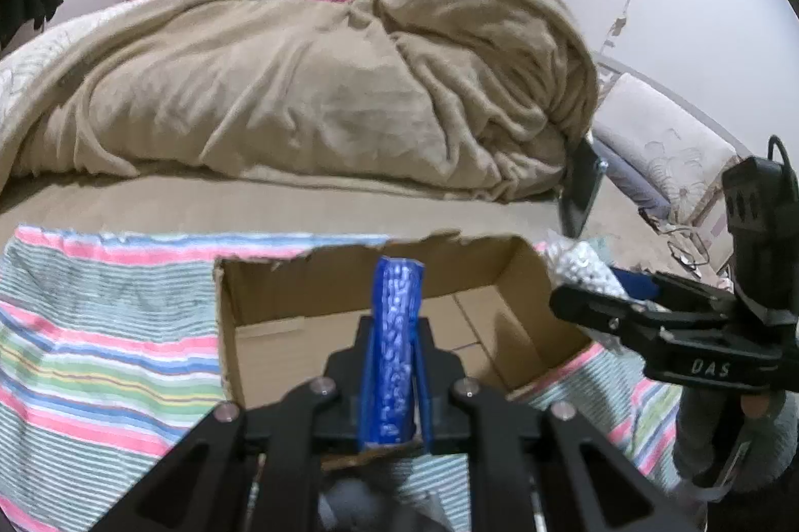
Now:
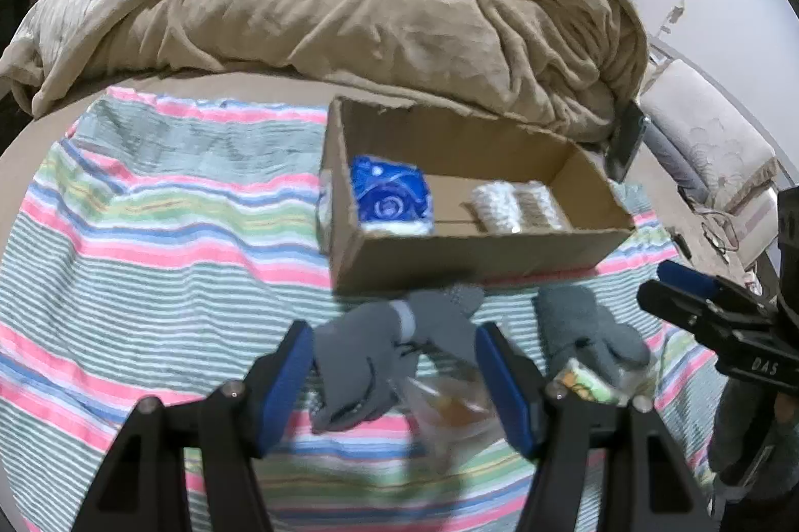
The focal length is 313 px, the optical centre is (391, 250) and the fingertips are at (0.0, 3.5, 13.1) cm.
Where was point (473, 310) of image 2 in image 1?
[397, 485]
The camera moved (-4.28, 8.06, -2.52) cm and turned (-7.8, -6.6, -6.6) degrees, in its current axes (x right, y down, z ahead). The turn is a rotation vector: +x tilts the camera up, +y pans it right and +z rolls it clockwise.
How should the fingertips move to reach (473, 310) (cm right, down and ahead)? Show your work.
Same point in image 1: (397, 485)
Lens distortion: too large to triangulate
Depth by eye ≈ 19.0 cm
Right of the camera ≈ 5.2 cm
Down from the camera ≈ 3.8 cm
From the fingertips = (right, down, depth) - fingertips = (5.2, 3.8, 19.0) - (0.0, 3.5, 13.1) = (5.2, 0.3, 5.9) cm
Between the fingers? no
